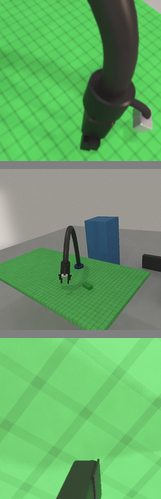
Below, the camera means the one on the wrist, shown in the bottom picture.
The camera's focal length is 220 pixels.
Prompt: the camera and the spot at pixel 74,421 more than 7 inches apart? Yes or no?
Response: no

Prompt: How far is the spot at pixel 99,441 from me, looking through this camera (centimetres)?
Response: The camera is 14.1 centimetres from the spot at pixel 99,441.

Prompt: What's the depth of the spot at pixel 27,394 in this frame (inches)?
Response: That's 5.1 inches.

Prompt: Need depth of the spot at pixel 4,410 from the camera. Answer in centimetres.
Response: About 13.4 centimetres.

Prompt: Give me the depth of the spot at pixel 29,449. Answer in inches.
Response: Maybe 5.7 inches.

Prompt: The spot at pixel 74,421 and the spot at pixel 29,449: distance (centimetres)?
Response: My estimate is 3.2 centimetres.

